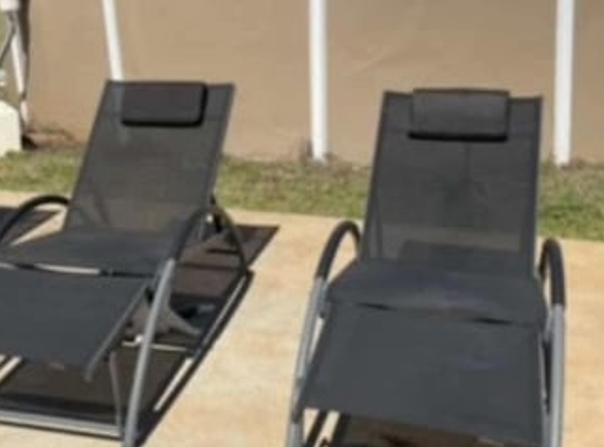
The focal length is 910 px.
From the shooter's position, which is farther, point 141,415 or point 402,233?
point 402,233

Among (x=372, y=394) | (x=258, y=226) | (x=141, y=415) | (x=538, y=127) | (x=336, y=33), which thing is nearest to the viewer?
(x=372, y=394)

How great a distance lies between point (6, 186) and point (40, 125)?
1.35 meters

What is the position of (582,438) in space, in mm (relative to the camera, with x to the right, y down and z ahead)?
(950, 735, 3292)

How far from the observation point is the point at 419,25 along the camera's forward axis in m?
6.37

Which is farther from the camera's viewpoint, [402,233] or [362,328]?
[402,233]

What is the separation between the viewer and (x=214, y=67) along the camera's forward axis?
6.69m

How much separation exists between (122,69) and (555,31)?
3.13 m

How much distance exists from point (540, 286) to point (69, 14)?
474cm

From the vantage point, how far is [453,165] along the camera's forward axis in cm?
407

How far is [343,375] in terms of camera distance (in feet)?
9.41

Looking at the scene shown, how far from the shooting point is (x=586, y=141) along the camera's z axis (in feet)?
21.7

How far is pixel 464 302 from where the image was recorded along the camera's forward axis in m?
3.24

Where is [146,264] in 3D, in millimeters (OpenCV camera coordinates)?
(-622, 164, 3591)

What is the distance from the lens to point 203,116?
456 cm

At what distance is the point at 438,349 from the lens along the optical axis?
9.89ft

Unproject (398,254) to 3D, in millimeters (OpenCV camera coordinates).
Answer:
(408, 132, 3993)

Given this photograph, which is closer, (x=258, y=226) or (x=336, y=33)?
(x=258, y=226)

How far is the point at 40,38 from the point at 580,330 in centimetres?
491

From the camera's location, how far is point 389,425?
337cm

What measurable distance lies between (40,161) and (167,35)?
138 centimetres

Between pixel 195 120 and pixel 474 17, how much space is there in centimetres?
261

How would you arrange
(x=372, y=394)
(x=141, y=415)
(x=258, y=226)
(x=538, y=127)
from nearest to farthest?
(x=372, y=394), (x=141, y=415), (x=538, y=127), (x=258, y=226)
